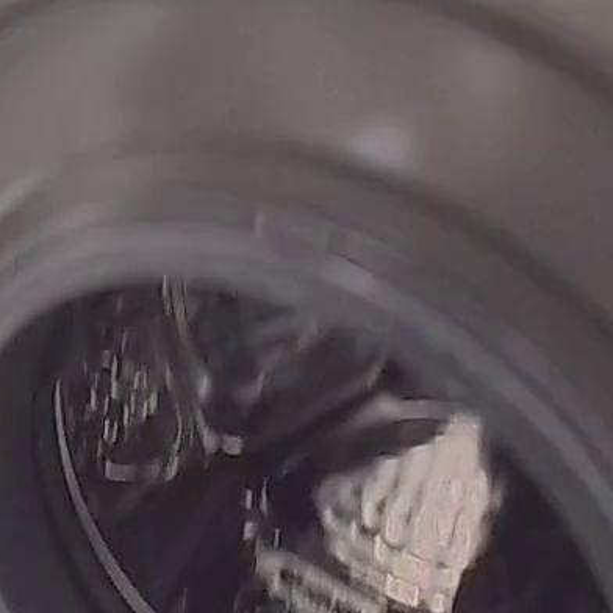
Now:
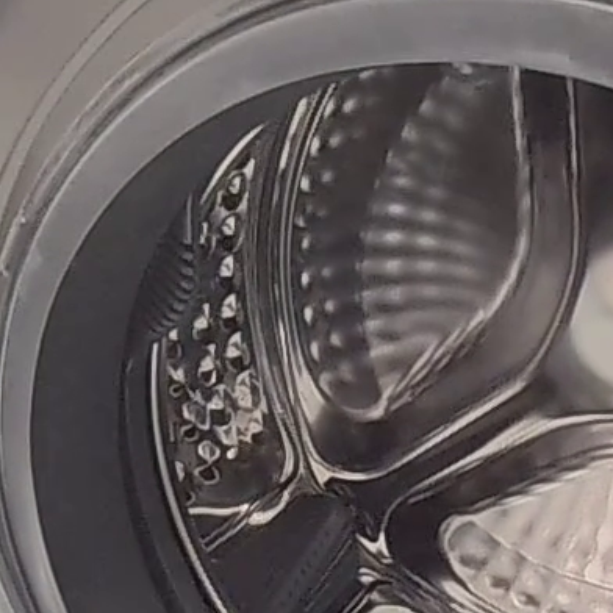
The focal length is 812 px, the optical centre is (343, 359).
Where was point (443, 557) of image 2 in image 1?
[318, 512]
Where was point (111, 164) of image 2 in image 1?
[12, 307]
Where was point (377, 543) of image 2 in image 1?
[260, 502]
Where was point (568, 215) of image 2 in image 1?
hidden
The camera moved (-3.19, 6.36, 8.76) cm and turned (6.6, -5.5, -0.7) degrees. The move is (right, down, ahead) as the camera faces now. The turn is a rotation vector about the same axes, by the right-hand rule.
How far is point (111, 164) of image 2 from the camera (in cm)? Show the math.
Match in image 1: (12, 307)
Lens distortion: too large to triangulate
Depth ≈ 20.4 cm
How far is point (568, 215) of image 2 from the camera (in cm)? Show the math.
Match in image 1: hidden, so can't triangulate
Depth ≈ 43.2 cm
